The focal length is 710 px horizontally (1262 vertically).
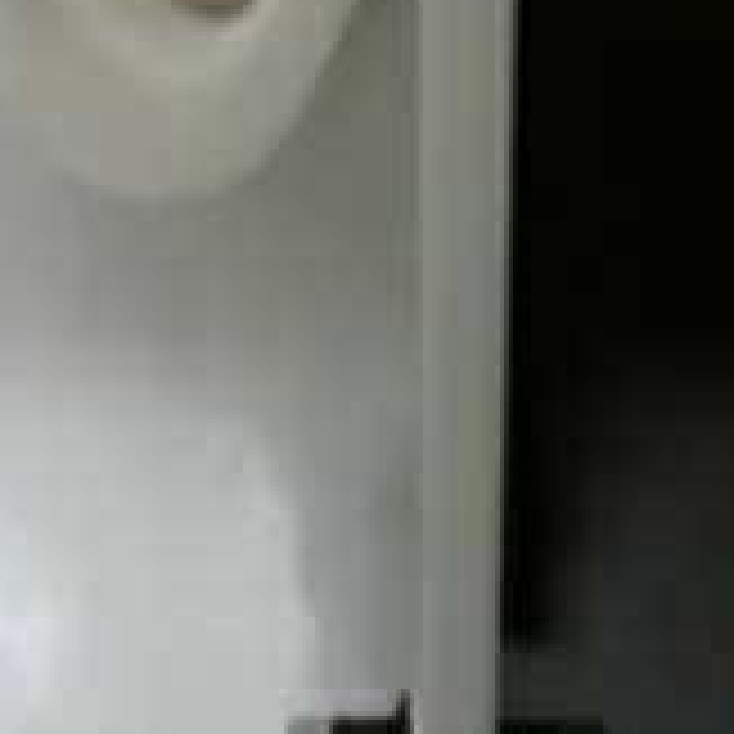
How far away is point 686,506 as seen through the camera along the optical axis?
105 mm

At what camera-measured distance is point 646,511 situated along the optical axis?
106 millimetres

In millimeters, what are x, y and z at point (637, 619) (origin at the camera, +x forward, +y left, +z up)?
(109, -42, -22)

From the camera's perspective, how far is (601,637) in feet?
0.363

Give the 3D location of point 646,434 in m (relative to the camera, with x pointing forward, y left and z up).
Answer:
(0.104, -0.041, -0.006)

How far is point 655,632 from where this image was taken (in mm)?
109

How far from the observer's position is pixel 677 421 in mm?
103

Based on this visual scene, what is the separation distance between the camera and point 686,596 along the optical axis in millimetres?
108

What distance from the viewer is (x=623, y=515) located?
0.350 feet

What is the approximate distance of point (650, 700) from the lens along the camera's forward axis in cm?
11.2

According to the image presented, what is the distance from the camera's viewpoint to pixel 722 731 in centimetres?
11.1
